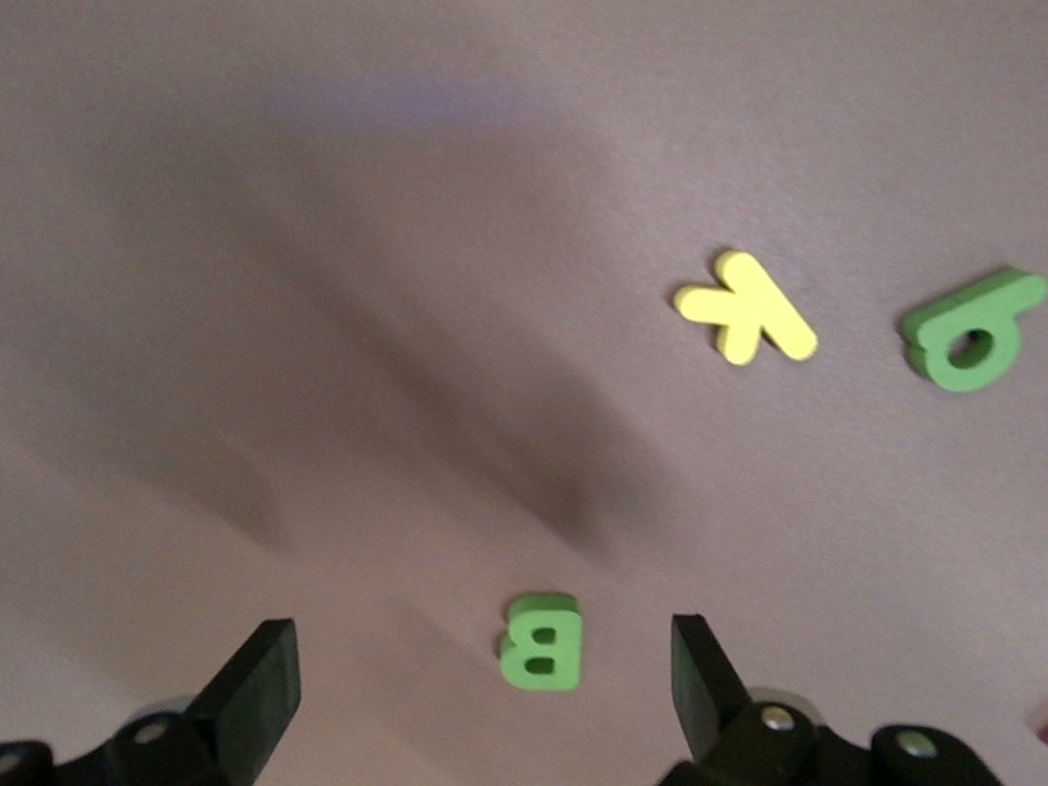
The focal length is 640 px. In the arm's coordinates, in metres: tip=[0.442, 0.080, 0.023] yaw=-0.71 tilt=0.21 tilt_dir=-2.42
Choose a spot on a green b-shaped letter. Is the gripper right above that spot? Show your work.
Green b-shaped letter: at (541, 659)
Where the gripper would land: (493, 560)
Offset right in the picture ≈ 0.014 m
Offset up in the picture ≈ -0.037 m
Picture right, in the arm's axes = (cos(yaw), sin(yaw)) = (cos(-0.71), sin(-0.71)) = (0.758, -0.652)
Picture up, in the arm's axes = (-sin(yaw), cos(yaw)) = (0.652, 0.758)
Move = offset right × picture right + offset up × picture up = 0.014 × (0.758, -0.652) + (-0.037) × (0.652, 0.758) = (-0.014, -0.037) m
New position = tip + move = (0.442, 0.080) + (-0.014, -0.037) = (0.428, 0.043) m
Distance to move = √((-0.014)² + (-0.037)²) = 0.040 m
Lined up (within 0.02 m)? 0.040 ≥ 0.02, so no
